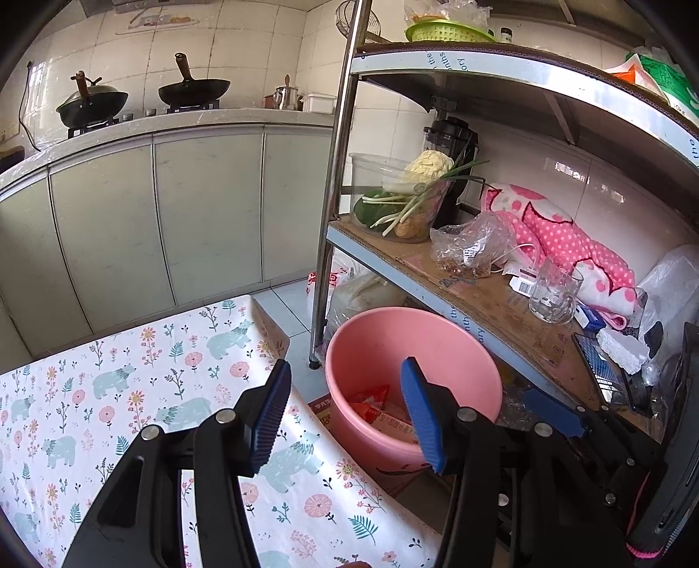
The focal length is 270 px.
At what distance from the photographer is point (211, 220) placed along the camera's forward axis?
33.76 inches

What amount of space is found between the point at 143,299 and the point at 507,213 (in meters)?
1.197

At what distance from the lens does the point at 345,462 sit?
20.2 cm

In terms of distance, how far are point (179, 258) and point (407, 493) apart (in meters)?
1.058

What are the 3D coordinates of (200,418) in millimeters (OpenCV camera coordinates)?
(-146, 120, 219)

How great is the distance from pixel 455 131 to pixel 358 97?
616mm

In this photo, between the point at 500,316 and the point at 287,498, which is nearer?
the point at 287,498

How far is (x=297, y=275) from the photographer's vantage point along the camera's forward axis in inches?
50.28

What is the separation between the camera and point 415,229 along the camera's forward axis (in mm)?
524

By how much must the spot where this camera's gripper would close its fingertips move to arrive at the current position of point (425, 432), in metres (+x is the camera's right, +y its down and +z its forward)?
(0.027, 0.012, -0.049)

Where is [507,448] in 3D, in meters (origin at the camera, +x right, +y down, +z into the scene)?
(0.049, 0.046, 0.062)

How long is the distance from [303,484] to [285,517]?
0.035 metres

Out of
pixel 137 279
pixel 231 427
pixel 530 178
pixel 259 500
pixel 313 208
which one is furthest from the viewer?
pixel 313 208

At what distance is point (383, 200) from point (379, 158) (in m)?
0.188

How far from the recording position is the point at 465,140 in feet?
1.627

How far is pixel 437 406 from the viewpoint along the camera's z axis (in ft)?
0.274

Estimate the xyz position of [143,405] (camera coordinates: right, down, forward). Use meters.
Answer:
(-0.217, 0.115, 0.209)

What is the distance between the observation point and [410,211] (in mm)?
491

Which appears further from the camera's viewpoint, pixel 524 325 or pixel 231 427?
pixel 524 325

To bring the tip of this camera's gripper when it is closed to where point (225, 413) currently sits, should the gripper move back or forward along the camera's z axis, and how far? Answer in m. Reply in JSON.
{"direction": "back", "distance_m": 0.055}

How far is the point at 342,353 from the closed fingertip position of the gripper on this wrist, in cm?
22.0

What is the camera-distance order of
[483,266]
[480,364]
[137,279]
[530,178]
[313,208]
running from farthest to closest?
1. [313,208]
2. [137,279]
3. [530,178]
4. [483,266]
5. [480,364]

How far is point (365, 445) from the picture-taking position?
257 millimetres

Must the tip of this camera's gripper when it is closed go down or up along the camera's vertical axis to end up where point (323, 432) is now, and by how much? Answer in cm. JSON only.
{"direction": "down", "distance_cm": 8.9}

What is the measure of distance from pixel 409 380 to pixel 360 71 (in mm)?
564

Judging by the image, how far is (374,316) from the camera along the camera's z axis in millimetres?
381

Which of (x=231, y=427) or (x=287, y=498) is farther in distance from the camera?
(x=287, y=498)
